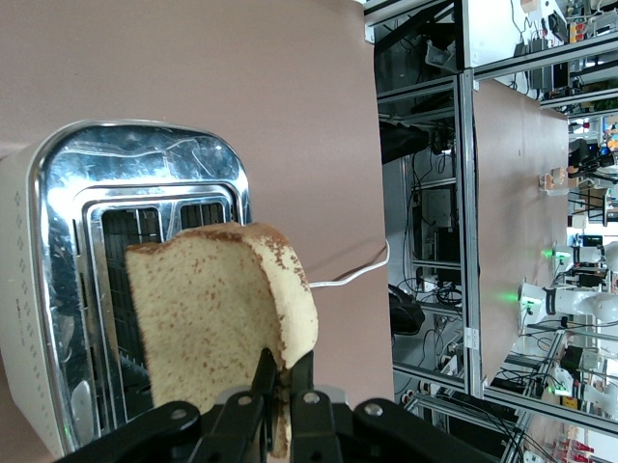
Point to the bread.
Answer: x=217, y=313
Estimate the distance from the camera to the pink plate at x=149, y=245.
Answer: I can't find the pink plate in this picture.
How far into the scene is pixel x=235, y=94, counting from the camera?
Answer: 51 cm
